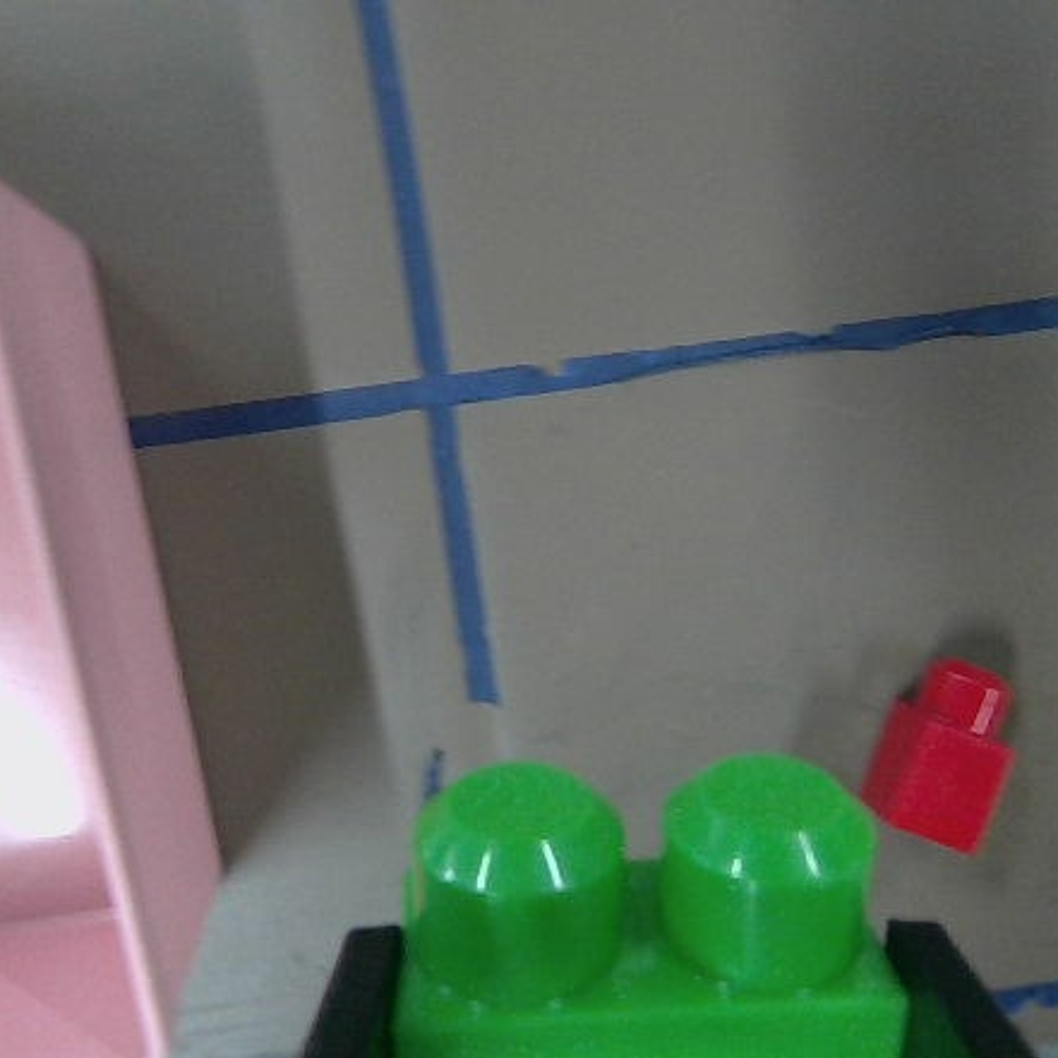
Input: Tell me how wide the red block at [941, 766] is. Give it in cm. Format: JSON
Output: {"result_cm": 4.0}
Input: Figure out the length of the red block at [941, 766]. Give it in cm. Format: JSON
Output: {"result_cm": 5.9}
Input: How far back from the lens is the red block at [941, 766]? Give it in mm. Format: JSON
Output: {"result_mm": 364}
